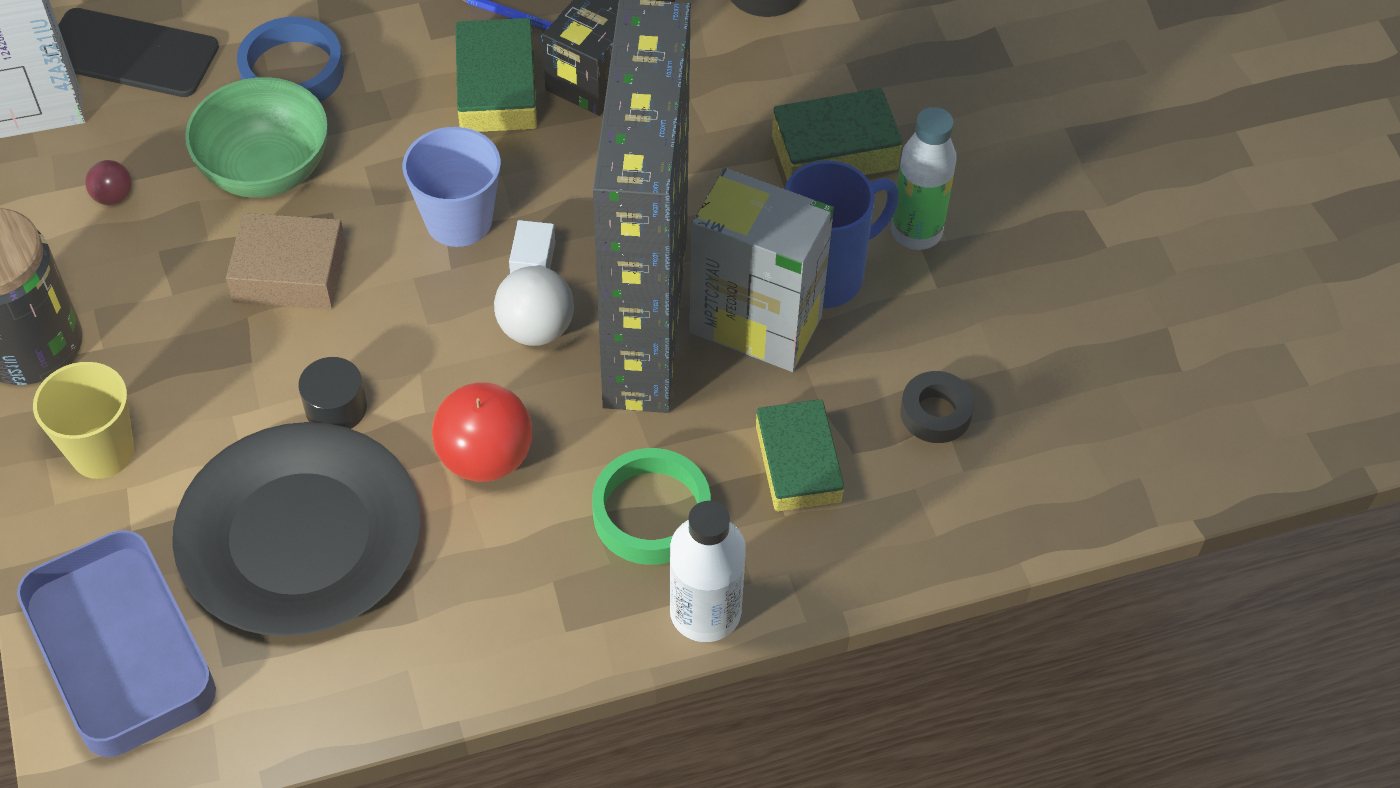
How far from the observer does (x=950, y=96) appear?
1.885m

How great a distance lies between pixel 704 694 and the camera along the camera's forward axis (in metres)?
2.341

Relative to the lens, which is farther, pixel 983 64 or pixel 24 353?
pixel 983 64

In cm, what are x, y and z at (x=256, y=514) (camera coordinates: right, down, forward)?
(-35.4, 9.6, 162.2)

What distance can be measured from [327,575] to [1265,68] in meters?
0.989

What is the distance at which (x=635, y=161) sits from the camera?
4.805 feet

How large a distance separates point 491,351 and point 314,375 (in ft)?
0.500

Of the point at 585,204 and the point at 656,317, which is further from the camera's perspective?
the point at 585,204

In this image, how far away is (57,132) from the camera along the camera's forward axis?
1.844 metres

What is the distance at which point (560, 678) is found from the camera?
155.1 cm

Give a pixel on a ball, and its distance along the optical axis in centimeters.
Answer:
(534,305), 167.0 centimeters

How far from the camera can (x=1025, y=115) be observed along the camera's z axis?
73.74 inches

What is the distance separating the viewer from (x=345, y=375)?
5.435ft

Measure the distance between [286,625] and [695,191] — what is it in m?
0.542

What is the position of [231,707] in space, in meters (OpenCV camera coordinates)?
(-0.353, 0.236, 1.534)

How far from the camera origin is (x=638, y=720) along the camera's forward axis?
2.322m

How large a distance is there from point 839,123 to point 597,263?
38.1 cm

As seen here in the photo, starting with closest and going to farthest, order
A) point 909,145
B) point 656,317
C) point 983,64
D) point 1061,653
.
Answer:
point 656,317 → point 909,145 → point 983,64 → point 1061,653

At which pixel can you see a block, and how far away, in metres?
[532,245], 1.746 metres
